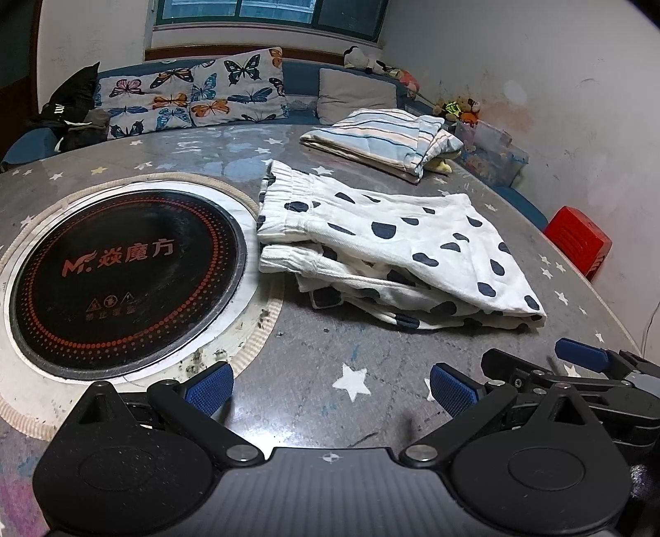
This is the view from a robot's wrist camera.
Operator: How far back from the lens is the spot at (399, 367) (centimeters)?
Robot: Approximately 20.0 cm.
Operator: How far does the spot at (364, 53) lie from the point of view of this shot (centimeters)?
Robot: 180.1 cm or so.
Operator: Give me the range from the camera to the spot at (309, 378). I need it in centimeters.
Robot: Approximately 18.2 cm.
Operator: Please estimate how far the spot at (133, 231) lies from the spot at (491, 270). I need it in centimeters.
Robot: Roughly 34.0 cm in a straight line.
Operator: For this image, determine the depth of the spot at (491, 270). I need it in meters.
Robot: The depth is 0.255 m.
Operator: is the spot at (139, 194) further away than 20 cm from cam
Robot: yes
